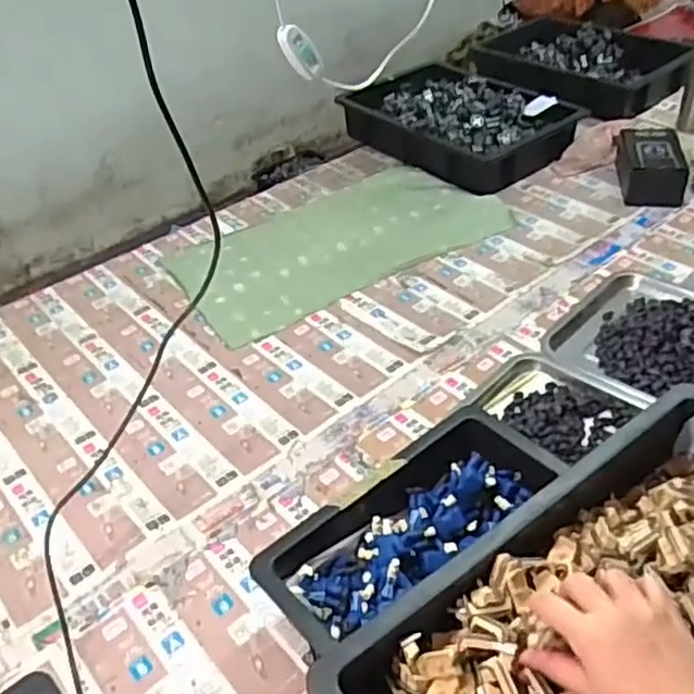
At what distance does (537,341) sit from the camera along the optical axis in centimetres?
104.4

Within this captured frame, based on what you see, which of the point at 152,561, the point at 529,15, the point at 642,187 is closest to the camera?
the point at 152,561

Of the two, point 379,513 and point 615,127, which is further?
point 615,127

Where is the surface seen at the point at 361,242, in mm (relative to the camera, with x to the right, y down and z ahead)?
(28, -197, 1333)

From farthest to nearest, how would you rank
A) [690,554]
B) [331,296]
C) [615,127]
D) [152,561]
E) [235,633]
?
[615,127] → [331,296] → [152,561] → [235,633] → [690,554]

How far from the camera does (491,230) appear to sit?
1.314 metres

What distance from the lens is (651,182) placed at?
132.2 cm

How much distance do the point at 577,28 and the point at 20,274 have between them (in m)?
1.960

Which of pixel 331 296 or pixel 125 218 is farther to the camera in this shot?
pixel 125 218

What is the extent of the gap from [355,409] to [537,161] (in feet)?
2.565

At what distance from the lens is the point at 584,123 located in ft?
5.217

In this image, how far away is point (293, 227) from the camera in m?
1.376

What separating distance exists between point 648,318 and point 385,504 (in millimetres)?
542

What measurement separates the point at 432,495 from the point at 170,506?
32.1 centimetres

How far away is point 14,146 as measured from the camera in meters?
2.310

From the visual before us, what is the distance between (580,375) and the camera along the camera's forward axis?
0.979 metres

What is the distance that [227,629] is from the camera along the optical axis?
73.0 centimetres

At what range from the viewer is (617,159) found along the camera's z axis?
58.32 inches

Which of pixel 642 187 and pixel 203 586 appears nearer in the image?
pixel 203 586

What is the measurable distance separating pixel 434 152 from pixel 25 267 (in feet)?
5.600

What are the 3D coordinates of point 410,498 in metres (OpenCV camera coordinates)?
(0.070, 0.166, 0.779)

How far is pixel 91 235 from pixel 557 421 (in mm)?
2168

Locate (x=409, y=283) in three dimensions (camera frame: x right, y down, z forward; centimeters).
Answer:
(10.6, -10.8, 120.6)
